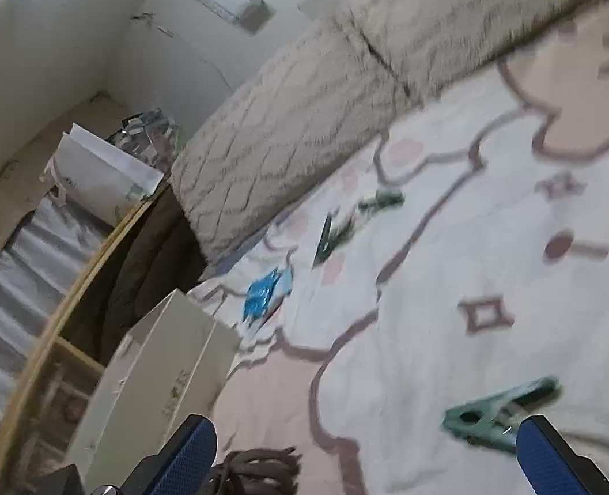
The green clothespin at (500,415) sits 11 cm from the camera.
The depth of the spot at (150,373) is 37 cm.
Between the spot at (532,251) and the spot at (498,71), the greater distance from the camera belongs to the spot at (498,71).
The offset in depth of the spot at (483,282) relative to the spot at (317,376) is -7 cm.
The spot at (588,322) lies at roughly 11 cm from the camera.
